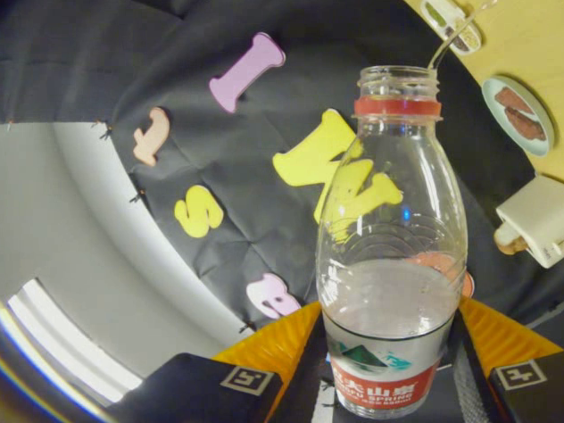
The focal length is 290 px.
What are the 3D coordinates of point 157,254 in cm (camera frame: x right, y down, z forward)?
(-59.8, 23.8, 123.0)

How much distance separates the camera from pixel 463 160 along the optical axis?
641 mm

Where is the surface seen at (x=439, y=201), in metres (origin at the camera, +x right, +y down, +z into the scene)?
(0.050, -0.003, 0.083)

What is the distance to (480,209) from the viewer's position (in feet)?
2.210

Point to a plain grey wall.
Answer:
(37, 209)

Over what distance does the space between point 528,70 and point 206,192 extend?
0.948 metres

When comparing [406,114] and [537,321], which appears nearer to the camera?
[406,114]

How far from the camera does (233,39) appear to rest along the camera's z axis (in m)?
0.732

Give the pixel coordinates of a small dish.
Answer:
(518, 115)

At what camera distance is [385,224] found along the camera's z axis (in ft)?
0.284

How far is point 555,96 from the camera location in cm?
23.4

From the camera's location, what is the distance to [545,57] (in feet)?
0.640

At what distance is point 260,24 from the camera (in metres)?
0.686

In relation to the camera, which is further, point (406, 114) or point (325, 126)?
point (325, 126)

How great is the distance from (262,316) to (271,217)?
508 mm

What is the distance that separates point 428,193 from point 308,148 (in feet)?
2.361

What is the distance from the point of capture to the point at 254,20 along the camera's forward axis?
2.248ft

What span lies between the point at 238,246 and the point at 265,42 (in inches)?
29.63

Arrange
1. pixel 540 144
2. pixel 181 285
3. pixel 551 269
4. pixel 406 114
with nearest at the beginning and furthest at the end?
pixel 406 114, pixel 540 144, pixel 551 269, pixel 181 285
